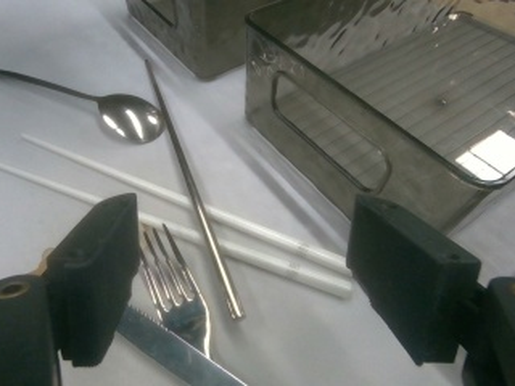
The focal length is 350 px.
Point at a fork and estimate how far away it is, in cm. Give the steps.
Pixel: (177, 299)
Edges: (144, 229), (202, 353)
Span in pixels = √((202 − 144)² + (353 − 229)²) = 137 px
Actual span ≈ 7.7 cm
Distance from the camera = focal length × actual span ÷ span in pixels = 350 × 7.7 ÷ 137 = 19.7 cm
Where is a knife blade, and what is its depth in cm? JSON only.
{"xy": [156, 341], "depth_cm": 16.5}
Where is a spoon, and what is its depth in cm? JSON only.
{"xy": [131, 116], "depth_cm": 25.7}
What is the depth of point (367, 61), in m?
0.290
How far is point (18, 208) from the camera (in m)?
0.223
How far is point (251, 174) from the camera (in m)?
0.231
